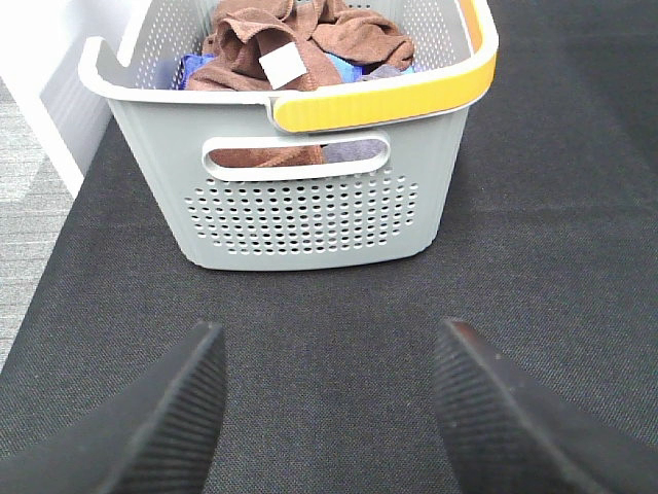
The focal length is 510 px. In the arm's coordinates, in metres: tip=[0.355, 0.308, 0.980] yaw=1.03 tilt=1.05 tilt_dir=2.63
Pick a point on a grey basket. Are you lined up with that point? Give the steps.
Grey basket: at (308, 221)
Spot straight below the gripper: below the picture
Error right in the picture ≈ -0.017 m
Error up in the picture ≈ 0.192 m
Picture right, in the arm's axes = (cos(yaw), sin(yaw)) = (cos(1.03), sin(1.03)) = (0.515, 0.857)
Picture up, in the arm's axes = (-sin(yaw), cos(yaw)) = (-0.857, 0.515)
Move = error right × picture right + error up × picture up = -0.017 × (0.515, 0.857) + 0.192 × (-0.857, 0.515) = (-0.173, 0.084) m
New position = tip + move = (0.355, 0.308) + (-0.173, 0.084) = (0.182, 0.392) m
Length of the move = √((-0.173)² + 0.084²) = 0.192 m
Lined up (within 0.02 m)? 0.192 ≥ 0.02, so no
